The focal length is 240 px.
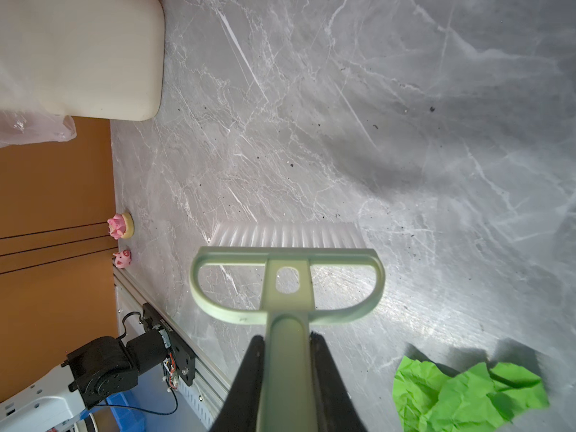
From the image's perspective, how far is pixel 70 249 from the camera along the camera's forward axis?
597 millimetres

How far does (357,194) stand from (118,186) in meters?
0.586

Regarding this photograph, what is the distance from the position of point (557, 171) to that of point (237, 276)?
1.018 feet

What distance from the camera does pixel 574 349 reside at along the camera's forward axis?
0.142 m

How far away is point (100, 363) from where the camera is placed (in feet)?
1.287

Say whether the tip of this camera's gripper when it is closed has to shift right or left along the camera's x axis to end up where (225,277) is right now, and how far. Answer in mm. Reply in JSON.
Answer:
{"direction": "left", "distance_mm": 88}

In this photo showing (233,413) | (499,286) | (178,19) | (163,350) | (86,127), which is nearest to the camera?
(233,413)

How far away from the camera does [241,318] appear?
0.339 ft

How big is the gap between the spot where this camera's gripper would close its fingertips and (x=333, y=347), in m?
0.177

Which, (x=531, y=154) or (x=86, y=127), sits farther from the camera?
(x=86, y=127)

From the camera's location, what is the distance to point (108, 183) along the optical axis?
0.617 metres

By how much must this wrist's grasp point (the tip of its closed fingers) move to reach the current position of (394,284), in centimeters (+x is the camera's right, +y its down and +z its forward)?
(8.9, 0.5, 10.5)

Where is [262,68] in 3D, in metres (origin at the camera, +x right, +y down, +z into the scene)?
(-0.027, -0.147, 0.253)

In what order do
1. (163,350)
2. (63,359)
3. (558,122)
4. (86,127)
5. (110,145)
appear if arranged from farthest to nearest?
(63,359) → (110,145) → (86,127) → (163,350) → (558,122)

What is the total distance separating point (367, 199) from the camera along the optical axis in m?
0.204

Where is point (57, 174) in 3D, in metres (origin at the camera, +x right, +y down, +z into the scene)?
(-0.517, -0.088, 0.538)

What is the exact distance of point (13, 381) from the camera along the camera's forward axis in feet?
1.906

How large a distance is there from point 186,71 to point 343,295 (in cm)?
34.5

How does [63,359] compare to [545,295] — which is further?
[63,359]

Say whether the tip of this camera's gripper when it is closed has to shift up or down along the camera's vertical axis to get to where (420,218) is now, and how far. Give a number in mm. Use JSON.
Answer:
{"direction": "up", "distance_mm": 46}

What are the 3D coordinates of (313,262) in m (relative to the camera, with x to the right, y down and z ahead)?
(0.012, 0.021, 0.121)

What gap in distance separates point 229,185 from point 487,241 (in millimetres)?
264

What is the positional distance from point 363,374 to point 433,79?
239 millimetres

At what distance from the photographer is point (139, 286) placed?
0.573 metres

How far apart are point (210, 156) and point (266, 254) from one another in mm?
251

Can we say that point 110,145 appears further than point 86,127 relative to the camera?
Yes

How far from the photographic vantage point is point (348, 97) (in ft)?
0.660
